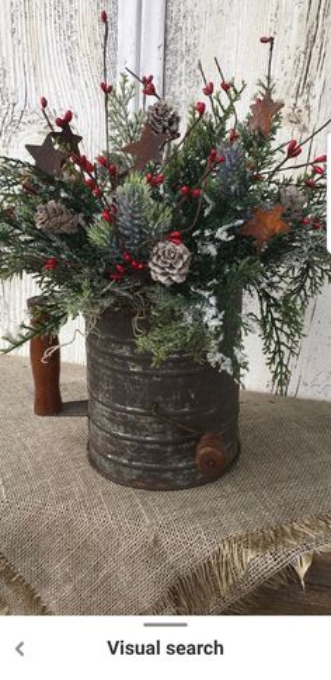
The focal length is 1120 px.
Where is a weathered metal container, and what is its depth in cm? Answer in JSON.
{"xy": [156, 412], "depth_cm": 101.2}
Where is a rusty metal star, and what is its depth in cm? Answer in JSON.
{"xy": [146, 147], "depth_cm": 92.1}
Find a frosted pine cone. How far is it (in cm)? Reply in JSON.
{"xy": [58, 219], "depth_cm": 94.9}
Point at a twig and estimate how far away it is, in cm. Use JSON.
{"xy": [105, 90], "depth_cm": 92.7}
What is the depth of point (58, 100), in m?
1.362
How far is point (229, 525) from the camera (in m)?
1.012
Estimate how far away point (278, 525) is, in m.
1.012
